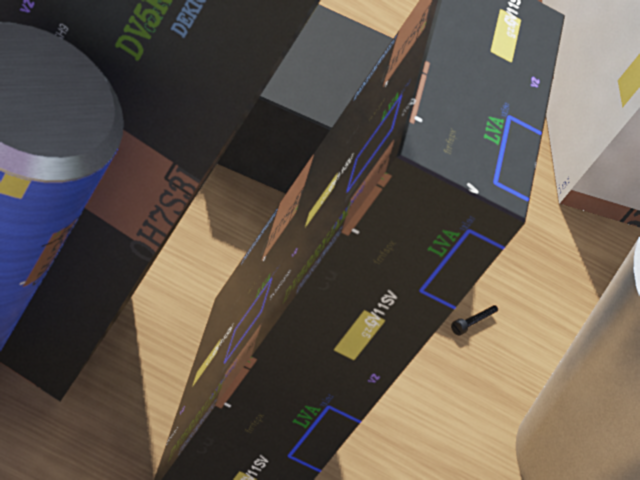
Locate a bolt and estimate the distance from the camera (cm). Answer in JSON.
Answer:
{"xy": [463, 324], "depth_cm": 74.7}

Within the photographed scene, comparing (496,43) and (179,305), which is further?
(179,305)

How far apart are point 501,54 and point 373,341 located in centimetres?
8.6

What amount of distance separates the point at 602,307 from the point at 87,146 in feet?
0.701

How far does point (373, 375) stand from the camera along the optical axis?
0.588 m

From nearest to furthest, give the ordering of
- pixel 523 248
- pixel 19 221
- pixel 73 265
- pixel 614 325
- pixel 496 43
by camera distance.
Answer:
pixel 19 221, pixel 496 43, pixel 73 265, pixel 614 325, pixel 523 248

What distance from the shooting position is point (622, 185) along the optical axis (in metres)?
0.813

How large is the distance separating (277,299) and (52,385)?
0.307 feet

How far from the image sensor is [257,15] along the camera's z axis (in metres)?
0.537

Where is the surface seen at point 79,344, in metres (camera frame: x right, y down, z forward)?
(-0.073, 0.032, 0.635)

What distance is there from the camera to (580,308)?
2.588ft

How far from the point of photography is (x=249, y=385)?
1.971 ft

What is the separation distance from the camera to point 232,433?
61.7 cm

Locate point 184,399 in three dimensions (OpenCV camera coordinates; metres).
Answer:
(-0.043, 0.051, 0.668)

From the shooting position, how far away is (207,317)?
2.307ft

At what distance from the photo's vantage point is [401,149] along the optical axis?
0.533 m

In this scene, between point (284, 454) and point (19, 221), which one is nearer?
point (19, 221)

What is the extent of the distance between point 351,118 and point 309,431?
3.66 inches
